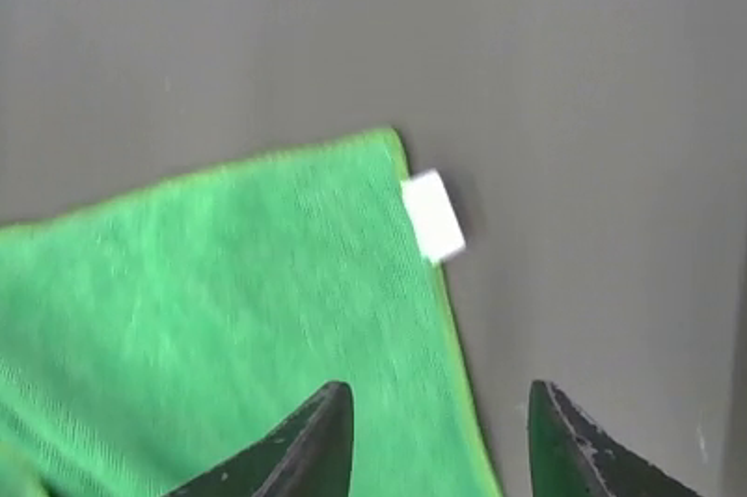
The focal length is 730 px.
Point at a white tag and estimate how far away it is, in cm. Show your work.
Pixel: (427, 203)
Opposite edges: (419, 176), (446, 259)
Size in the image = √((446 - 419)² + (259 - 176)²) = 87 px
Actual size ≈ 3.0 cm
Distance from the camera = focal length · actual size / size in the image = 730 · 3.0 / 87 = 25.2 cm
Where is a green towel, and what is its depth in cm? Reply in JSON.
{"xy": [67, 365], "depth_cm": 27.8}
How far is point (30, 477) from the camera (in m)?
0.281
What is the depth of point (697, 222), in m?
0.243
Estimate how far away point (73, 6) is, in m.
0.277
